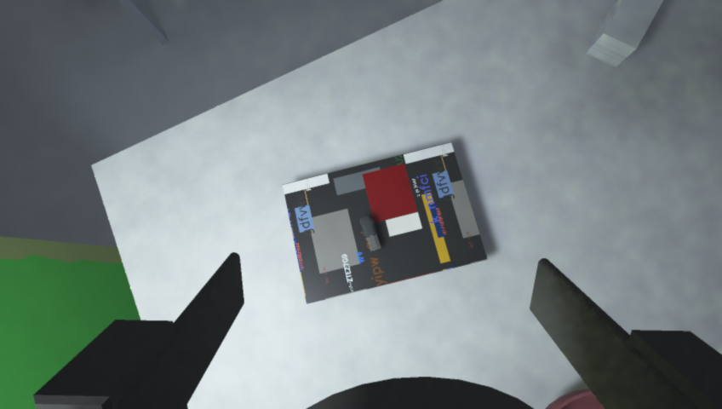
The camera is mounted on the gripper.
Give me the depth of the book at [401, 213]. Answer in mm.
385
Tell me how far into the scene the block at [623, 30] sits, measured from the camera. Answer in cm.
39.5
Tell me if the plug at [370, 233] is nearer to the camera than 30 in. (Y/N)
Y
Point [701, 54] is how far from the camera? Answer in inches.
16.6
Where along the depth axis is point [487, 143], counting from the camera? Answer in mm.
417
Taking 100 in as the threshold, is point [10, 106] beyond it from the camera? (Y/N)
N
